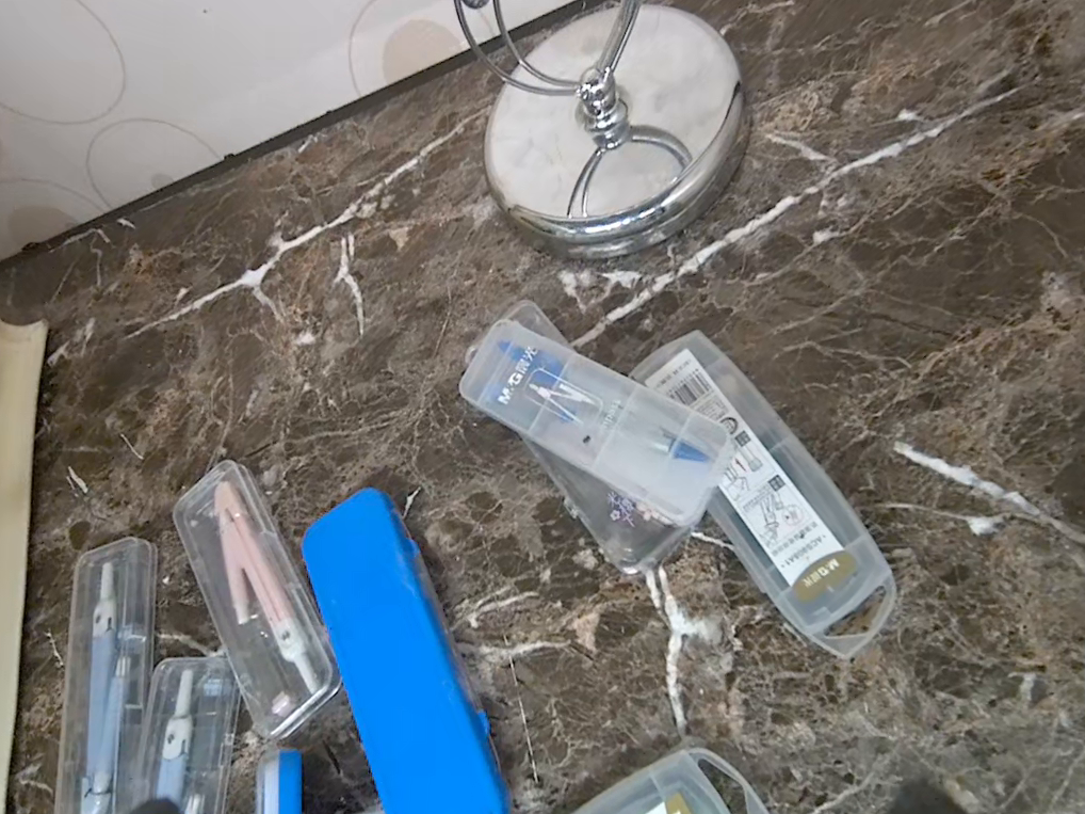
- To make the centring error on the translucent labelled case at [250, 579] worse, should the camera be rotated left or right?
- Right
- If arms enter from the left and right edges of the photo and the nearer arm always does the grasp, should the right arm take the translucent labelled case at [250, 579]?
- No
